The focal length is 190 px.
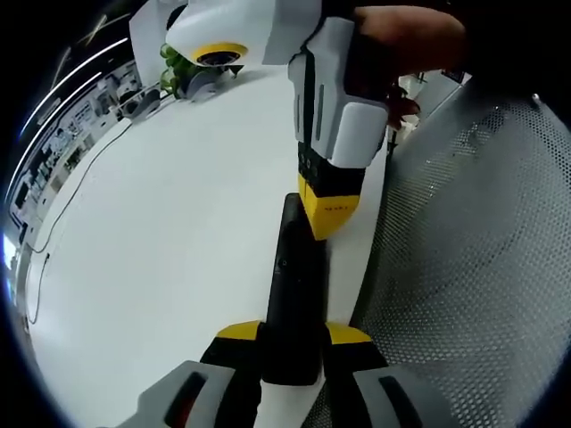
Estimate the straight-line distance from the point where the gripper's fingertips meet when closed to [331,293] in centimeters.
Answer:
3.1

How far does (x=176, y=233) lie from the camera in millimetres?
162

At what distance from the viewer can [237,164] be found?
211mm

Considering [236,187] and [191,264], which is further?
[236,187]

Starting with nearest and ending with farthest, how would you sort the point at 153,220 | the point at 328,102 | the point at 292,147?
1. the point at 328,102
2. the point at 153,220
3. the point at 292,147

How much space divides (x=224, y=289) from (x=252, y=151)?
174 mm

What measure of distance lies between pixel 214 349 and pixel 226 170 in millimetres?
191

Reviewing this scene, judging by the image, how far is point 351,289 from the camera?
0.135 meters

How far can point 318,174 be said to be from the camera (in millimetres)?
88

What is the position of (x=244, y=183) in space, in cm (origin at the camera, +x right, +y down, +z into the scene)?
(-5.4, -5.0, 19.4)

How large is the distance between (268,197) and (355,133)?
12.7cm

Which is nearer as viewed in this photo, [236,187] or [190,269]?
[190,269]

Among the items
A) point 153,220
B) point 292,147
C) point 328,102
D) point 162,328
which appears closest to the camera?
point 328,102

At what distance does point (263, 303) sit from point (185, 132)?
0.337 m

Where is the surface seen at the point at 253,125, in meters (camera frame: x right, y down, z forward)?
(-0.067, -0.169, 0.266)

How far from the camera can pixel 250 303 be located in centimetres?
12.9

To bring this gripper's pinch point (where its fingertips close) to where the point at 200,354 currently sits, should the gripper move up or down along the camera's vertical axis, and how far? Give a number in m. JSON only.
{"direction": "down", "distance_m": 0.044}

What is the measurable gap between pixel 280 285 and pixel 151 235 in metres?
0.154

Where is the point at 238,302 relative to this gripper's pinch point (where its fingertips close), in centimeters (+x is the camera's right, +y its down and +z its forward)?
(-4.0, 0.5, 0.5)

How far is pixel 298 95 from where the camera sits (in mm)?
97

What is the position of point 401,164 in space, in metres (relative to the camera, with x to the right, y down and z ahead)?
(0.127, -0.079, 0.192)

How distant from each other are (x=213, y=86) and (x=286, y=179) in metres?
0.460

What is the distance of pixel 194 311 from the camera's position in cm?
12.4

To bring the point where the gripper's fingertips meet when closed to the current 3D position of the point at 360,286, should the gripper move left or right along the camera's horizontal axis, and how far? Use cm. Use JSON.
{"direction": "right", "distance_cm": 5.4}

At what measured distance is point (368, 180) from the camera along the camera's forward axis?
0.195 m

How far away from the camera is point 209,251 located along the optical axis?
15.2 cm

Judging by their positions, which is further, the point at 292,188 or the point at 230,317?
the point at 292,188
